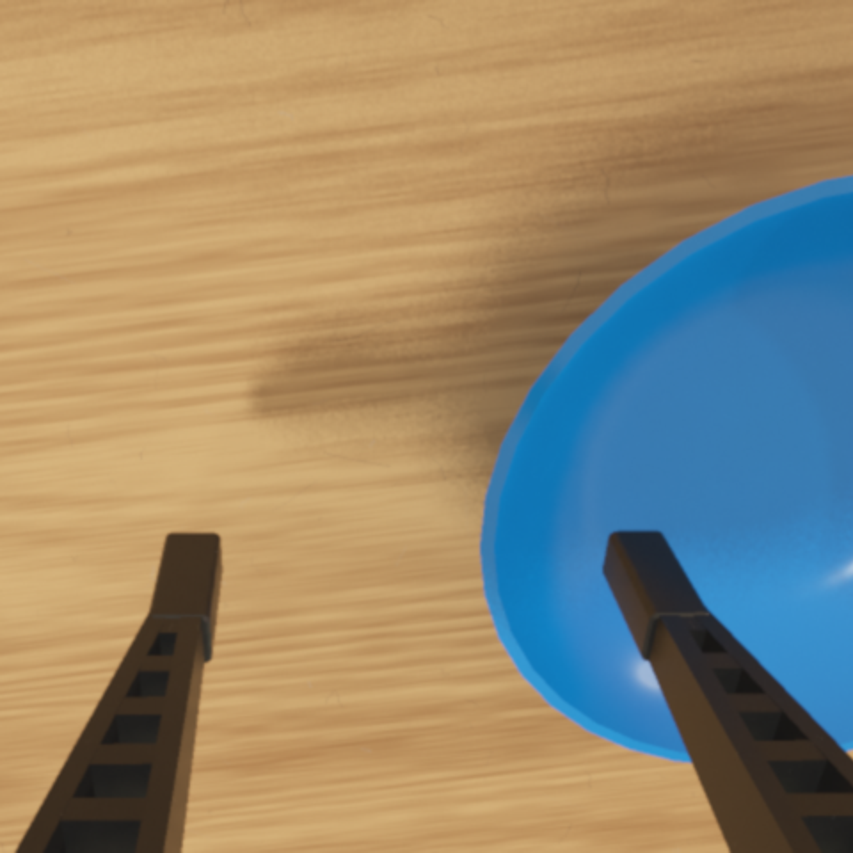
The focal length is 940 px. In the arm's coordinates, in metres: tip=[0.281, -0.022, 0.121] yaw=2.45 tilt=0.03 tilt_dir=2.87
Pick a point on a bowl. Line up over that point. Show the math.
Bowl: at (805, 457)
Where the gripper would land: (379, 406)
Gap right in the picture: about 0.102 m
Gap up in the picture: about -0.013 m
Picture right, in the arm's axes = (cos(yaw), sin(yaw)) = (cos(2.45), sin(2.45)) = (-0.770, 0.638)
Picture up, in the arm's axes = (-sin(yaw), cos(yaw)) = (-0.638, -0.770)
Move = gap right * picture right + gap up * picture up = 0.102 * (-0.770, 0.638) + (-0.013) * (-0.638, -0.770) = (-0.070, 0.075) m
Target = tip + move = (0.281, -0.022) + (-0.070, 0.075) = (0.211, 0.053) m
Length of the move = sqrt((-0.070)^2 + 0.075^2) = 0.103 m
Lined up already (within 0.02 m)? 0.103 >= 0.02, so no
